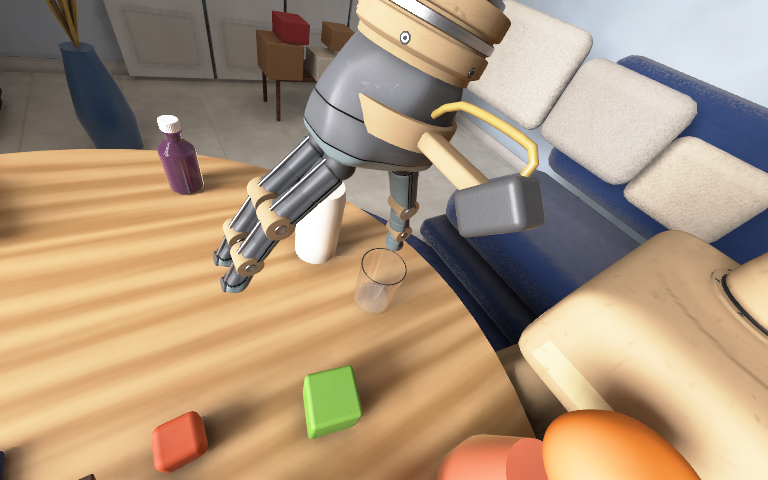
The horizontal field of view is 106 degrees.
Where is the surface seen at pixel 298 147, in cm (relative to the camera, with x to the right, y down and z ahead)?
(-4.2, -4.5, 14.3)

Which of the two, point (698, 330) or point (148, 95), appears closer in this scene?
point (698, 330)

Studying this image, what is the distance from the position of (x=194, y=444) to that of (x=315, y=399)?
0.115 metres

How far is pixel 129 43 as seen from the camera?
200.7 centimetres

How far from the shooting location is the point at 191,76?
7.604ft

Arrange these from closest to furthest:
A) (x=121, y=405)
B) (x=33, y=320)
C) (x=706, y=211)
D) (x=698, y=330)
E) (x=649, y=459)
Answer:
(x=649, y=459) < (x=698, y=330) < (x=121, y=405) < (x=33, y=320) < (x=706, y=211)

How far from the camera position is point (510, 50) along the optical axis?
5.367 ft

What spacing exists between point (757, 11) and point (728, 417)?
96.27 inches

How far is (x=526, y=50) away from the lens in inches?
61.71

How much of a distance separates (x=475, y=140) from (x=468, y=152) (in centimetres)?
32.1

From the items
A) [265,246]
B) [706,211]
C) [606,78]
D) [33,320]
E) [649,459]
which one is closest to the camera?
[265,246]

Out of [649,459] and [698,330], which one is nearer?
[649,459]

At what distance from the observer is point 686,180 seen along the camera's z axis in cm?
120.8

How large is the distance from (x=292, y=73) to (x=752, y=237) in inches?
101.62

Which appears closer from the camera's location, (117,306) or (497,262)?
(117,306)

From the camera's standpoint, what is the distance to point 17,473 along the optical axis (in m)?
0.263

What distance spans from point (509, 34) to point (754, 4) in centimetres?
119.5

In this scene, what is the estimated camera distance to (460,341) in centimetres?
46.4

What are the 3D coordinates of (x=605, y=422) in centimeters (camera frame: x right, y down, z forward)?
(13.9, 11.4, 18.3)

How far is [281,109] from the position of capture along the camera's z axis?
94.62 inches

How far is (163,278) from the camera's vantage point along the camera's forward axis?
0.416 m

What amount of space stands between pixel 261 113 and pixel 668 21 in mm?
2723

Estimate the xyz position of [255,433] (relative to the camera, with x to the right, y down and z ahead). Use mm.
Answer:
(-142, 214, 324)
